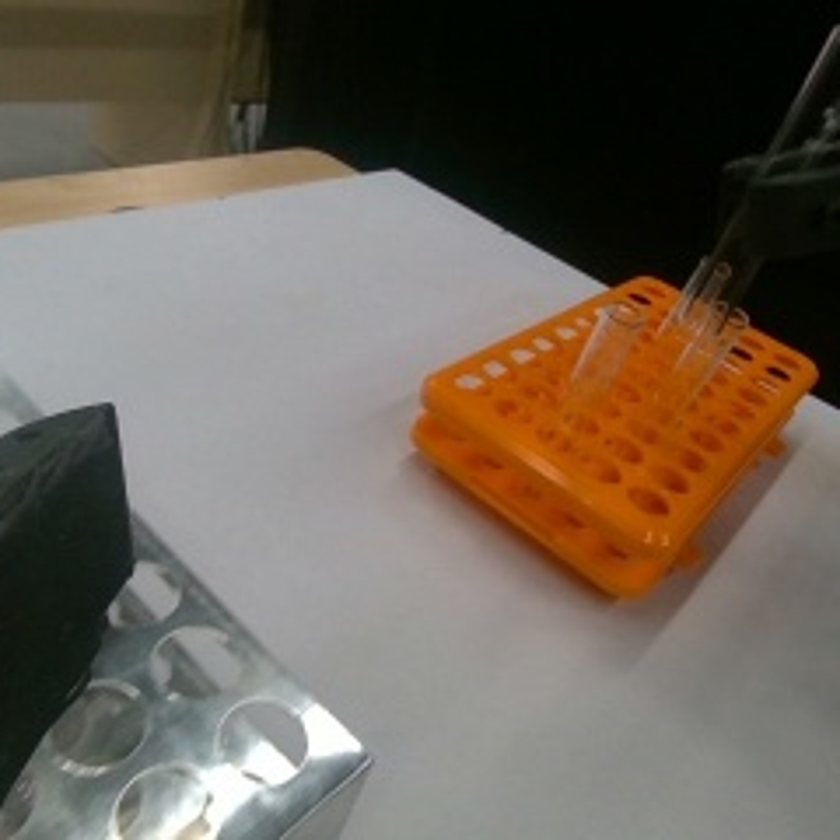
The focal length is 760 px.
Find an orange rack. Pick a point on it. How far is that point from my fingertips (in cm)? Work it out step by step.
Where the fingertips would meet: pixel (476, 433), depth ≈ 11.2 cm
Orange rack: pixel (607, 481), depth ≈ 31.6 cm
Forward = object depth - fingertip depth = 31.6 - 11.2 = 20.4 cm
Right of the fingertips ≈ 7.3 cm
Down from the fingertips ≈ 2.3 cm
Total distance = √(forward² + right² + down²) = √(20.4² + 7.3² + 2.3²) = 21.8 cm
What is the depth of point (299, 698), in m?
0.169
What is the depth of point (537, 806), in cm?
24.1
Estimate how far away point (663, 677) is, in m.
0.296
